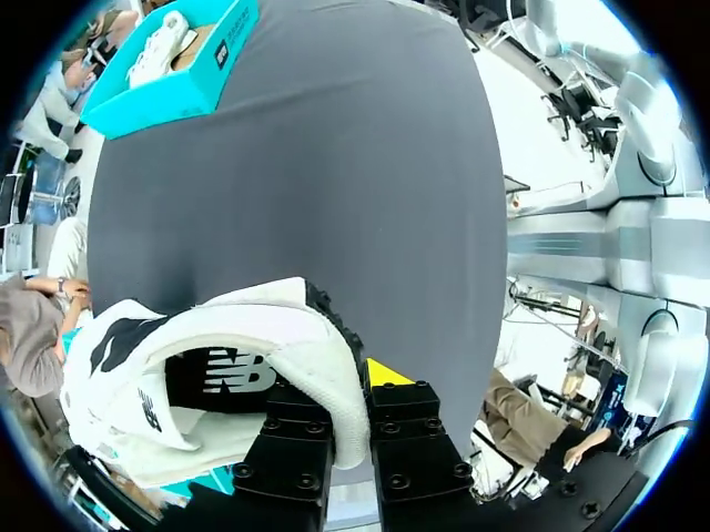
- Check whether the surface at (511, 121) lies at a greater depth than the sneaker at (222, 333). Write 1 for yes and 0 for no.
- 1
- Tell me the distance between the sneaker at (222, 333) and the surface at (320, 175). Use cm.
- ~34.2 cm
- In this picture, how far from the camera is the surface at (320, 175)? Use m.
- I'd estimate 0.366 m.
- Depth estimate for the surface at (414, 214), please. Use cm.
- It's 41.3 cm away.
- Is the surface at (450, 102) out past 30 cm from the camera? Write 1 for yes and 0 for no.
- 1
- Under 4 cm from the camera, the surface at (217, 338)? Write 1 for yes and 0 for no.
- 0
